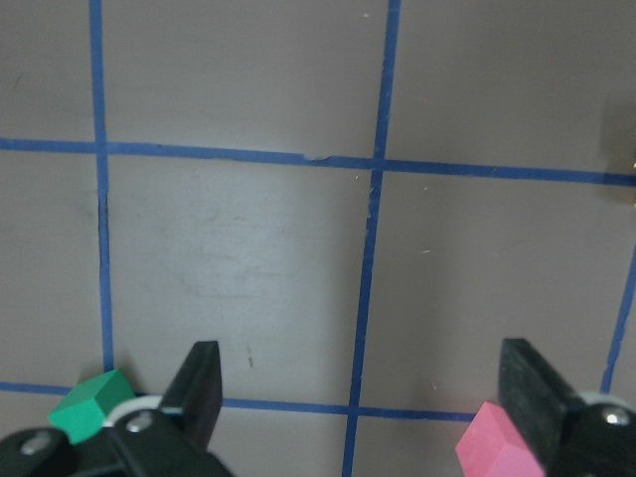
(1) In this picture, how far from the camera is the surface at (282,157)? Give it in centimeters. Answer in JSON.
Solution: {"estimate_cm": 39.1}
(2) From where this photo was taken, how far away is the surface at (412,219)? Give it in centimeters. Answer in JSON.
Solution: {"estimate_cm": 40.2}
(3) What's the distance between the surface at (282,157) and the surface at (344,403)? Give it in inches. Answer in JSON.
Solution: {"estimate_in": 9.4}
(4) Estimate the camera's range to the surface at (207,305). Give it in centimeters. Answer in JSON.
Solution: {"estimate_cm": 42.4}
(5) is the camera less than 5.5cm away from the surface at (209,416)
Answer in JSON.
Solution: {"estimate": false}
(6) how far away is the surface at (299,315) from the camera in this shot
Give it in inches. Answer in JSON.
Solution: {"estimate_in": 16.7}
